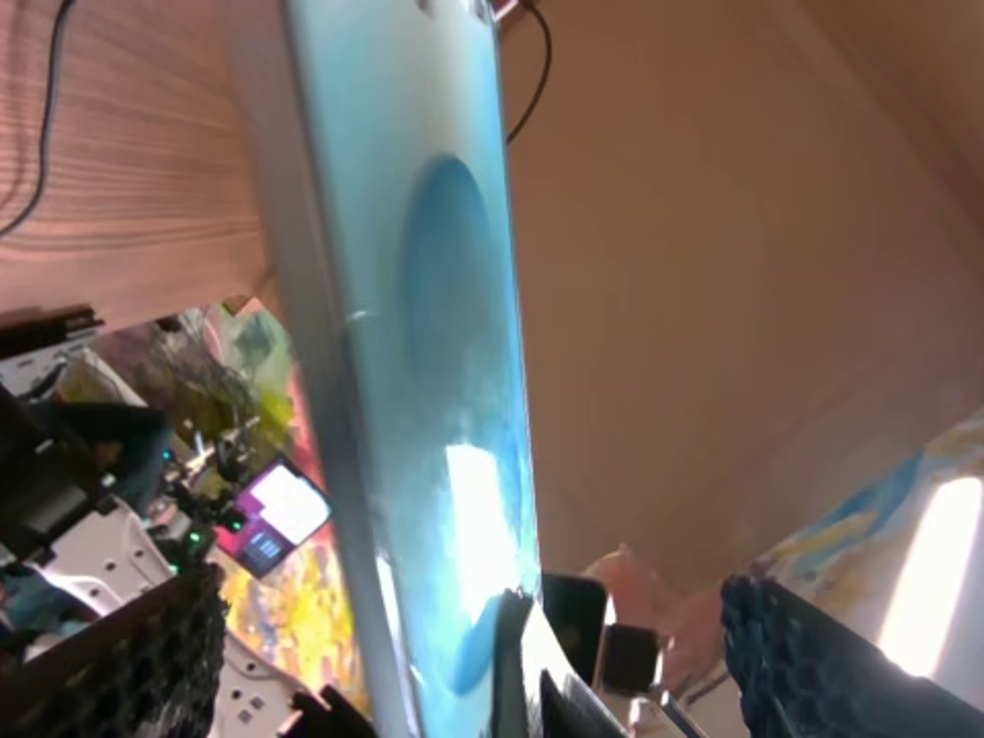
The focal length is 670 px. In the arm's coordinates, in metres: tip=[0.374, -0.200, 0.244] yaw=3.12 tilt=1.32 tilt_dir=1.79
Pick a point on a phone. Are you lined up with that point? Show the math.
Phone: pixel (417, 351)
Spot straight below the gripper: (419, 543)
Gap right in the picture: about 0.018 m
Gap up in the picture: about 0.000 m
Picture right, in the arm's axes = (cos(yaw), sin(yaw)) = (cos(3.12), sin(3.12)) = (-1.000, 0.022)
Picture up, in the arm's axes = (-sin(yaw), cos(yaw)) = (-0.022, -1.000)
Move = gap right * picture right + gap up * picture up = 0.018 * (-1.000, 0.022) + 0.000 * (-0.022, -1.000) = (-0.018, 0.000) m
Target = tip + move = (0.374, -0.200) + (-0.018, 0.000) = (0.356, -0.200) m
Distance to move = sqrt((-0.018)^2 + 0.000^2) = 0.018 m
Lined up (within 0.02 m)? 0.018 < 0.02, so yes
